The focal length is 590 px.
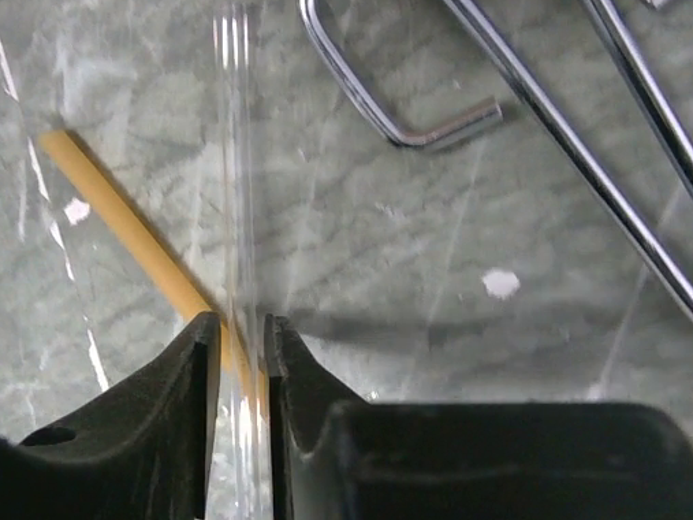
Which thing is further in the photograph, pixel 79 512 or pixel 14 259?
pixel 14 259

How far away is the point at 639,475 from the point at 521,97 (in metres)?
0.104

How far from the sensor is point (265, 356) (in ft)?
0.430

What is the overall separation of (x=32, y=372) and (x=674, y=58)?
188 mm

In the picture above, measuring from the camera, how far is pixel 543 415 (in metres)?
0.037

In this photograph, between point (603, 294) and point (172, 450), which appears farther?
point (603, 294)

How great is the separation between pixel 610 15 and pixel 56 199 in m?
0.139

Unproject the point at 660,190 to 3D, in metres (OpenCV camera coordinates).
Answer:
(0.063, -0.014, 0.129)

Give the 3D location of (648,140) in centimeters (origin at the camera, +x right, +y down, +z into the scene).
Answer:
(5.9, -2.4, 12.6)

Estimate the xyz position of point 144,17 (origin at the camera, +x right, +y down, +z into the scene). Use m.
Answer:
(-0.048, -0.058, 0.135)

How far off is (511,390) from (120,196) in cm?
11.1

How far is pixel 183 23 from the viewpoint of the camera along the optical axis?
134 millimetres

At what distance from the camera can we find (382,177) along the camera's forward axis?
138 mm

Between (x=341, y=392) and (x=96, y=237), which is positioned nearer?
(x=341, y=392)

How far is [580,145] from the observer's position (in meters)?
0.128

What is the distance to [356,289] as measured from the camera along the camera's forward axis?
149 mm

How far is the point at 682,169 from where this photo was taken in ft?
0.412

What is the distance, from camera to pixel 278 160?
0.141 meters

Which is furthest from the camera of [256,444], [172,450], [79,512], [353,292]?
[256,444]

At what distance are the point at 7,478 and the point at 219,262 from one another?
0.121 meters

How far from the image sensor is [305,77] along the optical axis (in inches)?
5.26

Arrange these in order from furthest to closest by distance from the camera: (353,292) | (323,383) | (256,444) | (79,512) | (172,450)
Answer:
(256,444)
(353,292)
(323,383)
(172,450)
(79,512)
